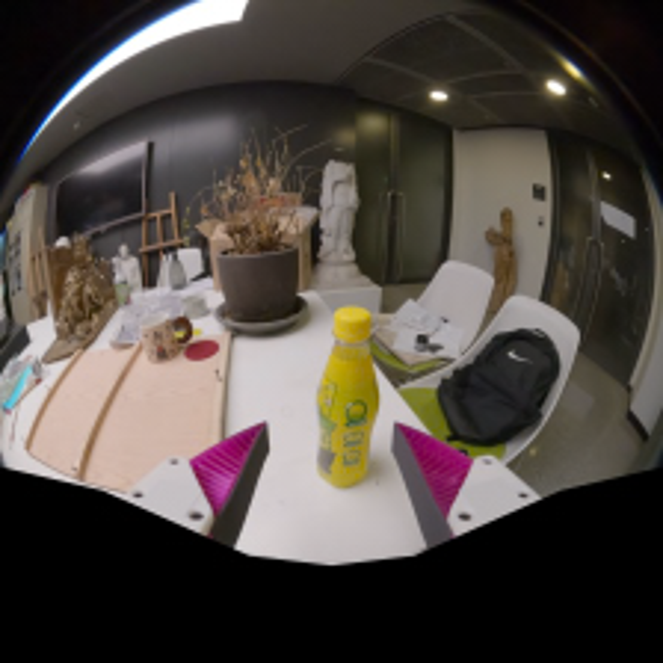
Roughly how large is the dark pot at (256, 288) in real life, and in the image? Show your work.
Physical size ≈ 19.5 cm
Opposite edges: (222, 290), (296, 284)
Size in pixels = √((296 − 222)² + (290 − 284)²) = 74 px
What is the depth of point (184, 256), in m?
1.73
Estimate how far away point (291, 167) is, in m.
2.34
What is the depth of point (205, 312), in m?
0.77
